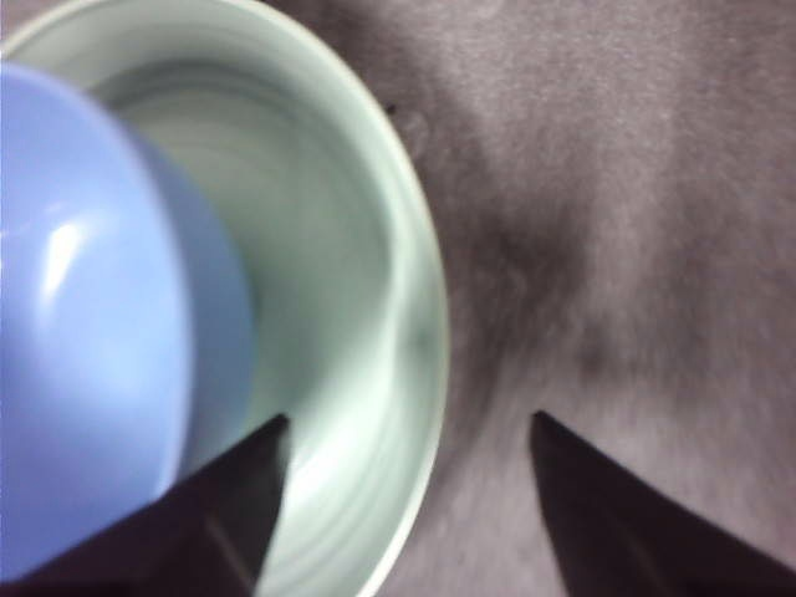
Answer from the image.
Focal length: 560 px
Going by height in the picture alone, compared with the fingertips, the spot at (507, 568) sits lower.
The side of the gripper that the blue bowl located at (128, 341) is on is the left.
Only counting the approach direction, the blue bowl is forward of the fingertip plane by 57 mm.
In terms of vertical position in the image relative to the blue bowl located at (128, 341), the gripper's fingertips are further down.
